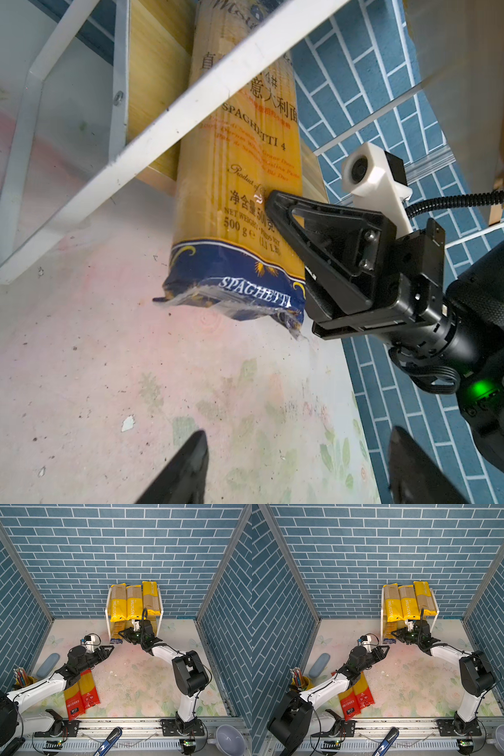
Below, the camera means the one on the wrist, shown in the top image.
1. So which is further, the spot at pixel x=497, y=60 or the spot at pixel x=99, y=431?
spot at pixel x=99, y=431
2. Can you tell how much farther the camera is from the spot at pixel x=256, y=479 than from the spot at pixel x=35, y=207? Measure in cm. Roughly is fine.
5
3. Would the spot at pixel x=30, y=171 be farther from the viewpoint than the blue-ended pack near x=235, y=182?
Yes.
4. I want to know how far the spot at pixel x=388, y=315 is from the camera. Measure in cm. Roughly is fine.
14
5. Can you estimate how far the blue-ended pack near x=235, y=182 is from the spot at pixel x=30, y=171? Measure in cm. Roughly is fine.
23
